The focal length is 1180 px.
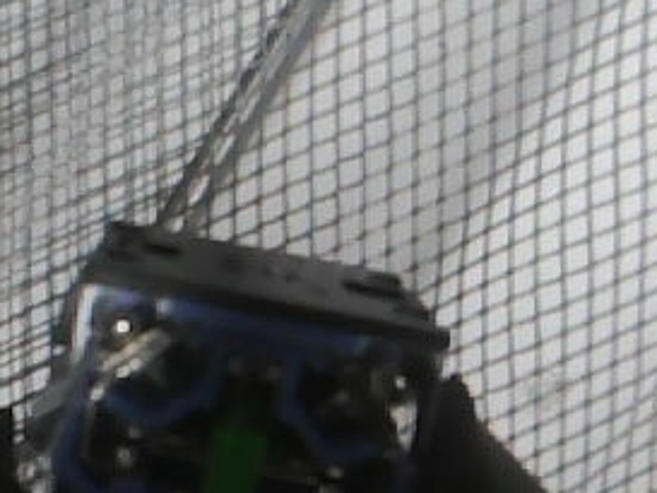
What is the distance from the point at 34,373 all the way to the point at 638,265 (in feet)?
0.402

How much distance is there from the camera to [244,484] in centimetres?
10.7

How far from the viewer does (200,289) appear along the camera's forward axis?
109 mm

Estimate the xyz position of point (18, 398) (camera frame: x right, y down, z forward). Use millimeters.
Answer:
(-62, 30, 231)

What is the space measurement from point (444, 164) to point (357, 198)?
0.019 m

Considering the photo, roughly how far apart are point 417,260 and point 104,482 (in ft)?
0.451

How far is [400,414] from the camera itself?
0.371 feet

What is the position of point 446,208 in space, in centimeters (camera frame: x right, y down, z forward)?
(2.3, -0.8, 23.9)

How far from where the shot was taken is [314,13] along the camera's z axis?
0.236 m

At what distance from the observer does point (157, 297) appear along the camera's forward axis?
0.108 m

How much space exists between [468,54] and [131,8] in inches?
2.68

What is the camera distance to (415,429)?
11.3 centimetres

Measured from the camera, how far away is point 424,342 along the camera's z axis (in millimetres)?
111

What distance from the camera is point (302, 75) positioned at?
0.775 feet

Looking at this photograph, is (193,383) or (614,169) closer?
(193,383)

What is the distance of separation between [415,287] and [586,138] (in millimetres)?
45

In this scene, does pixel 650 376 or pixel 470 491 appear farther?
pixel 650 376

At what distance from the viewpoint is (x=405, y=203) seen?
9.38 inches

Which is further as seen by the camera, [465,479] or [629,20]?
[629,20]

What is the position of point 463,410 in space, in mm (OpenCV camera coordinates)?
(13, 16, 117)

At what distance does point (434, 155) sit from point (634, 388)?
6.1 centimetres
